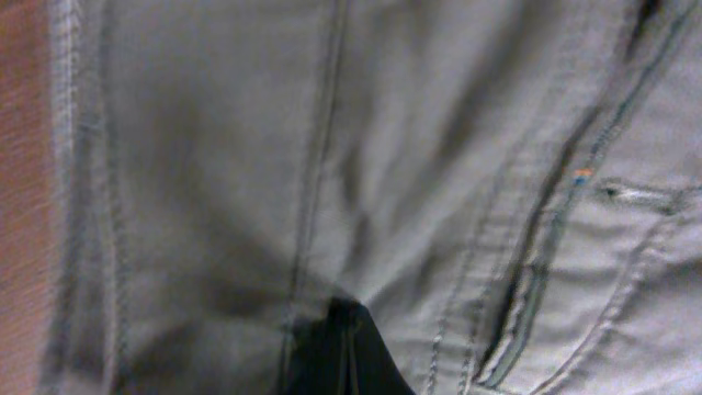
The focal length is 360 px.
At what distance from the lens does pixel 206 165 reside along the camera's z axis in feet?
0.285

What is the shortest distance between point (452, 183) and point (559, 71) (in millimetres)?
41

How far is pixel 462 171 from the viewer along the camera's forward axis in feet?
0.323

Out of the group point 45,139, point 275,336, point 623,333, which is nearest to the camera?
point 45,139

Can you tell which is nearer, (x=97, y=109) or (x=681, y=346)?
(x=97, y=109)

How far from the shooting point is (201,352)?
0.326 ft

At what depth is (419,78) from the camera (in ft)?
0.294

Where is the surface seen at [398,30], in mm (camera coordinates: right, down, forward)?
(11, -40, 85)

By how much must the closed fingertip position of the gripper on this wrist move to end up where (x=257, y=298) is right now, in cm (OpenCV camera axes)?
(-2.5, -0.6, 0.2)

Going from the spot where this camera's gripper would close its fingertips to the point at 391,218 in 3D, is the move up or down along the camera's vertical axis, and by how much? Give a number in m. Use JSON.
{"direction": "up", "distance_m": 0.028}

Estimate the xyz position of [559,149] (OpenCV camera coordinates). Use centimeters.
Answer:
(6.0, -1.4, 10.2)

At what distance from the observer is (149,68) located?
78 mm

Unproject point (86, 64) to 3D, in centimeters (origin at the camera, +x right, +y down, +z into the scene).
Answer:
(-5.7, -2.9, 7.6)

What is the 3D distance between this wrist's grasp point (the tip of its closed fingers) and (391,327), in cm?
1.8

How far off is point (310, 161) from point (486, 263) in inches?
2.41

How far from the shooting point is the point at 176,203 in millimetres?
88

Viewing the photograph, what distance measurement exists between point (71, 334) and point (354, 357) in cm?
7.8

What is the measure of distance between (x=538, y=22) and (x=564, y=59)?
1.3 centimetres

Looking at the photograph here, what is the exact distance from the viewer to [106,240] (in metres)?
0.087

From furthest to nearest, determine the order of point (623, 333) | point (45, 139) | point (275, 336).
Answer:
point (623, 333) → point (275, 336) → point (45, 139)

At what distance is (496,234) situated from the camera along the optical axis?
10.6 cm

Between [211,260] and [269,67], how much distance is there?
0.051 meters

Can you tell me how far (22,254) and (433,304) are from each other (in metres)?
0.107

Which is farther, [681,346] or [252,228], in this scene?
[681,346]

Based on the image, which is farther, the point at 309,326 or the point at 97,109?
the point at 309,326

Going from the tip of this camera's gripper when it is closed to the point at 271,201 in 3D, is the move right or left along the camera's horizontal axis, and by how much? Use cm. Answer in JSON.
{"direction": "left", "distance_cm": 2.0}

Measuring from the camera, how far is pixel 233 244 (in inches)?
3.64
